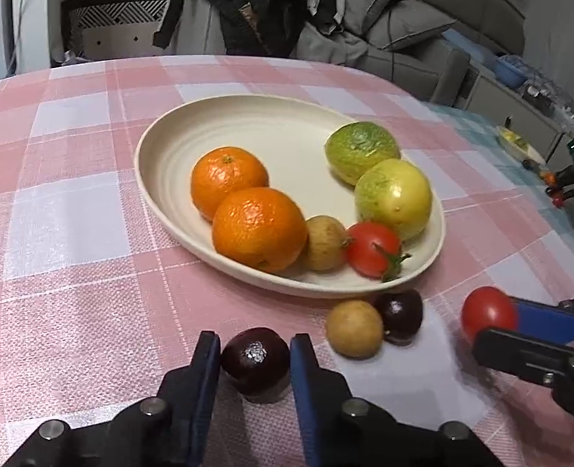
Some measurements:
- In terms of distance to the camera, which is greater: the surface at (196, 297) or the surface at (52, 62)?
- The surface at (52, 62).
- Determine whether the surface at (270, 370) is positioned at a distance of less than 2 inches from the camera. Answer yes or no.
- No.
- Please report the distance between the lens and the small tan round fruit near (325, 243).
- Around 7.5 inches.
- At which pixel can you see a small dark purple round fruit, and how far away, in inches?
- (255, 361), 5.1 inches
- Give a pixel on any yellow-green citrus, and its distance along the optical axis in inches.
- (394, 197), 8.1 inches
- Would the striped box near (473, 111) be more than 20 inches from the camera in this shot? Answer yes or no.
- No striped box in view, so I can't say.
